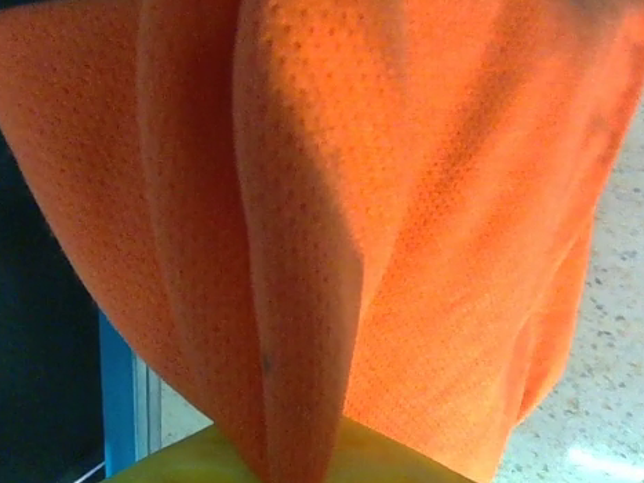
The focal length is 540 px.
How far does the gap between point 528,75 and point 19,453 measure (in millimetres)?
391

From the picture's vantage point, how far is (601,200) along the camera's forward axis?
25.8 centimetres

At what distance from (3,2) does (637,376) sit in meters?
0.40

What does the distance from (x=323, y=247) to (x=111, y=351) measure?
394 millimetres

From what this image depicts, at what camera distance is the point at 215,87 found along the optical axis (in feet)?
0.22

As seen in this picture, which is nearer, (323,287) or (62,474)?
(323,287)

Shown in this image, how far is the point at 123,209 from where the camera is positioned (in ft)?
0.24

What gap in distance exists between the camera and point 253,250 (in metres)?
0.07

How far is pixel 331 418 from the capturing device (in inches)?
2.55

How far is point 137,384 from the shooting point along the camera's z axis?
1.334 feet

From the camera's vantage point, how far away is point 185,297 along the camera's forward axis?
67 millimetres

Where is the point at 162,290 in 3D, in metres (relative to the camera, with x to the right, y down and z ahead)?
(-0.022, 0.007, 0.074)

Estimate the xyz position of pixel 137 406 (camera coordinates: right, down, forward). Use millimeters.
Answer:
(-146, 130, 411)

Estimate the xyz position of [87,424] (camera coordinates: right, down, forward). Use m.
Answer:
(-0.187, 0.146, 0.413)

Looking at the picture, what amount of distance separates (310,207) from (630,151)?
236mm

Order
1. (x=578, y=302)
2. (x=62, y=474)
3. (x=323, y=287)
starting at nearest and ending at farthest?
(x=323, y=287) < (x=578, y=302) < (x=62, y=474)

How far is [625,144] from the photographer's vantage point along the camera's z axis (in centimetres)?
25.1

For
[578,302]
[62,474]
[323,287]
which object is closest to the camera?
[323,287]

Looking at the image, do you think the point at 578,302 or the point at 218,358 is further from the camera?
the point at 578,302

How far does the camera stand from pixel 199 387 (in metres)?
0.07

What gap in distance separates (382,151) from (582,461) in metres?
0.28
